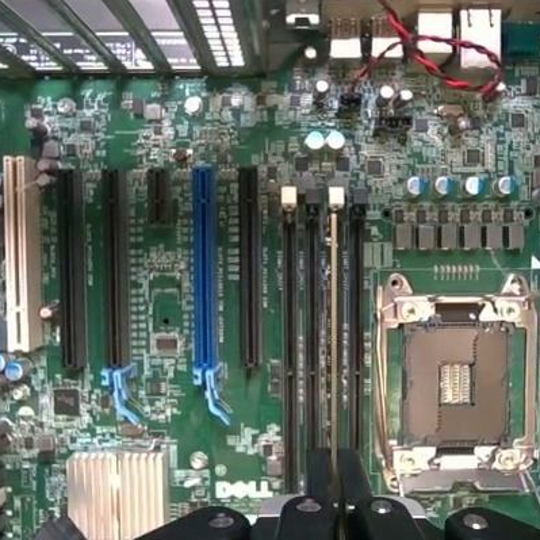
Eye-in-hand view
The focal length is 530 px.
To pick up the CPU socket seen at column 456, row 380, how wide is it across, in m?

0.078

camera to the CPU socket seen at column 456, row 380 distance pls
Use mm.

251

